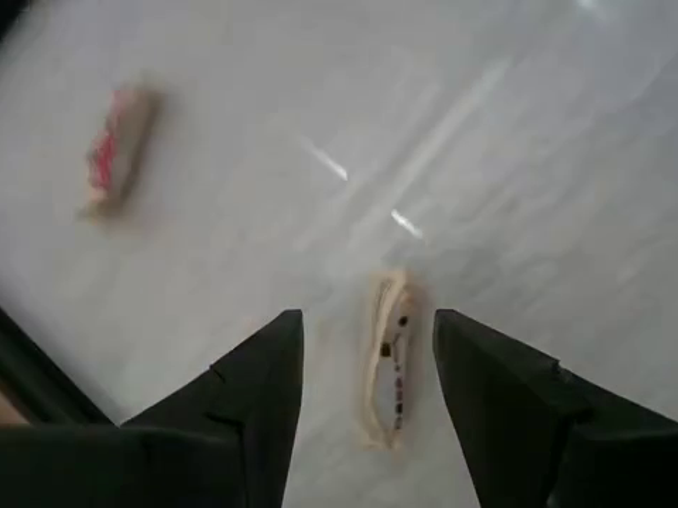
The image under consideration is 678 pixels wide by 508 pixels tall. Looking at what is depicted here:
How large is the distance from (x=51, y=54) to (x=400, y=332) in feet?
0.784

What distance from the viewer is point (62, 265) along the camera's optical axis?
0.791ft

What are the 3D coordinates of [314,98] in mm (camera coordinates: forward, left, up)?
(222, 12, 76)

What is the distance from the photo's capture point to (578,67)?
8.03 inches

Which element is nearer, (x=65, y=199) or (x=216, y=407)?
(x=216, y=407)

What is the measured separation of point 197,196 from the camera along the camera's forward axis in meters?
0.230

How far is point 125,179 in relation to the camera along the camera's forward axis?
22.7 centimetres

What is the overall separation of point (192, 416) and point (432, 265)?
16.4cm

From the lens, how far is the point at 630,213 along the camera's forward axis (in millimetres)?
199

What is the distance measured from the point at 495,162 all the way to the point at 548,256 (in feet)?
0.156

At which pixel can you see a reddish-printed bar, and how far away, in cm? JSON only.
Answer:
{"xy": [120, 153], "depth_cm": 22.2}

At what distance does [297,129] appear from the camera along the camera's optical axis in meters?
0.223

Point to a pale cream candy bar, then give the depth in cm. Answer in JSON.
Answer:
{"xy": [390, 359], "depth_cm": 20.2}

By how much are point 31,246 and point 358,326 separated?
0.602 feet

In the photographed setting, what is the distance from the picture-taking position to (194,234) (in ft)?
0.754

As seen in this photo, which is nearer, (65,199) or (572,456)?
(572,456)

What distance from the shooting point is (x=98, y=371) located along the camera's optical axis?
23.6 centimetres

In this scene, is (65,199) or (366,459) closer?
(366,459)

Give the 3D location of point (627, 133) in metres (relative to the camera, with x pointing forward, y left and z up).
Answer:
(0.200, -0.125, 0.052)
